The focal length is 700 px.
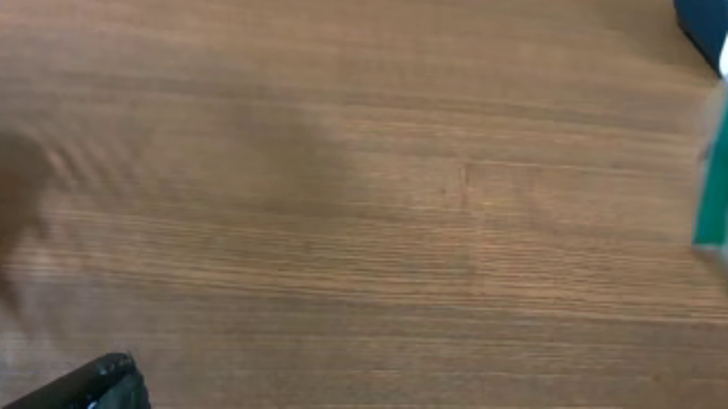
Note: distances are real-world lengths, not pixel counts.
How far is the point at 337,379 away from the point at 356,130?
15.9 cm

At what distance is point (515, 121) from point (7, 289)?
27.1 cm

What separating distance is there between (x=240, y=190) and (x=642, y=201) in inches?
8.51

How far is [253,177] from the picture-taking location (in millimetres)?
362

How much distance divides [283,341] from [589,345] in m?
0.130

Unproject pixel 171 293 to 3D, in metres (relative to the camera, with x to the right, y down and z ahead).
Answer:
(-0.076, 0.036, 0.306)

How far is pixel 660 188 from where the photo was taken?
38.6 centimetres

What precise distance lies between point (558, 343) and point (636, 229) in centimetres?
9.6

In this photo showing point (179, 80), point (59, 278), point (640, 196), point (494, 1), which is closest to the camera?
point (59, 278)

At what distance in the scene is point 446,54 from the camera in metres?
0.468

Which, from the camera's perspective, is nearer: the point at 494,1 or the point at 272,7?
the point at 272,7

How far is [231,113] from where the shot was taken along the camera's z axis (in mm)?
399

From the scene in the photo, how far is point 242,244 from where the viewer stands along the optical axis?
0.330 m

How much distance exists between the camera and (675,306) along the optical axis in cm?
32.0

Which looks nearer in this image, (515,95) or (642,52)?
(515,95)

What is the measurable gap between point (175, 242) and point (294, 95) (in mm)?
126

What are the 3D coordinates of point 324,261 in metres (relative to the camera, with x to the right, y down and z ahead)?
(-0.016, 0.025, 0.326)

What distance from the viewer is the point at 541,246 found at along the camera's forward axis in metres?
0.344

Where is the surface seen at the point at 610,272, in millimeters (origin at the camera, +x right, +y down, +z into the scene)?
(121, 34, 334)

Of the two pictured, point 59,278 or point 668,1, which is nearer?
point 59,278

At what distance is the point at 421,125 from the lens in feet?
1.336

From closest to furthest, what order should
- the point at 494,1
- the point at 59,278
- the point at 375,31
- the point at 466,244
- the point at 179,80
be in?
the point at 59,278 → the point at 466,244 → the point at 179,80 → the point at 375,31 → the point at 494,1

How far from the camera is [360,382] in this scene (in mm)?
282
